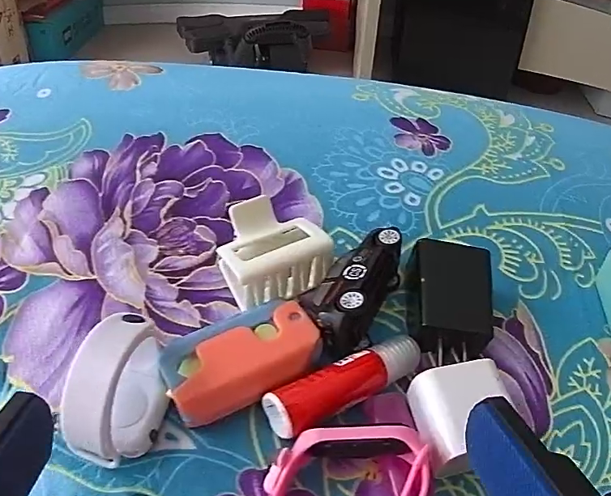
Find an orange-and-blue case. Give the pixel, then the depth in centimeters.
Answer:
[247, 369], 20.0 centimeters

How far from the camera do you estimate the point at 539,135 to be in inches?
14.42

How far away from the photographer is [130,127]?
0.347 metres

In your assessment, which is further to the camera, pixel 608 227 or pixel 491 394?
pixel 608 227

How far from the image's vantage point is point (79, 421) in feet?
0.525

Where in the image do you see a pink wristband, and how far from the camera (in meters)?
(348, 490), 0.184 meters

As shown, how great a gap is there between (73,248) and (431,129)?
0.852ft

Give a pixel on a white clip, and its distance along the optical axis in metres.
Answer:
[275,260], 0.230 metres

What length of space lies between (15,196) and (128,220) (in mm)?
87

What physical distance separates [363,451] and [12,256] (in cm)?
21.6

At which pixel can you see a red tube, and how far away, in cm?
[336,389], 19.6 cm

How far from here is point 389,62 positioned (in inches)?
51.89

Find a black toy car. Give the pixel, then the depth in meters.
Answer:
(352, 288), 0.221 meters

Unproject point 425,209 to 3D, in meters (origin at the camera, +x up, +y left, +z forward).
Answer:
(0.023, -0.074, 0.299)

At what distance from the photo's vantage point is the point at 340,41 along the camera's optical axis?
1.333 m

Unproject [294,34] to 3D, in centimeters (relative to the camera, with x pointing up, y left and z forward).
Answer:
(46.6, 1.7, 101.6)

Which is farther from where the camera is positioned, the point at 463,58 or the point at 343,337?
the point at 463,58

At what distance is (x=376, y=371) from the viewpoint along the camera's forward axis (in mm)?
207

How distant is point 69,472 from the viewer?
175 mm

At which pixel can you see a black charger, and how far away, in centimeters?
[450, 296], 22.9 centimeters

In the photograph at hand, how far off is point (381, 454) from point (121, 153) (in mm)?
258

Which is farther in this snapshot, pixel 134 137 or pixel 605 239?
pixel 134 137

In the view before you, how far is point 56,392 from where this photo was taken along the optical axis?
0.201 m
